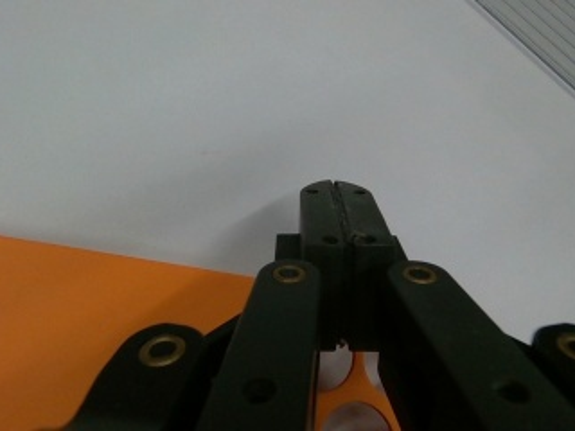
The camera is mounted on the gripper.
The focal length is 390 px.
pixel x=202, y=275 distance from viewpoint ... 10.1 centimetres
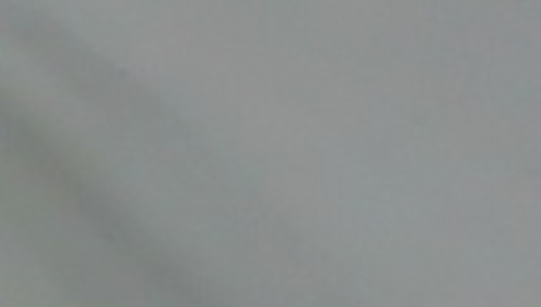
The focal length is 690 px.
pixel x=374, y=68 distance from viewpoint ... 37.3 centimetres
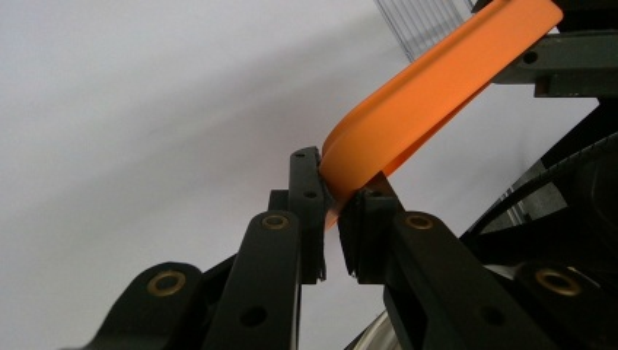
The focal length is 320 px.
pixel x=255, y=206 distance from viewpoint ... 22.2 centimetres
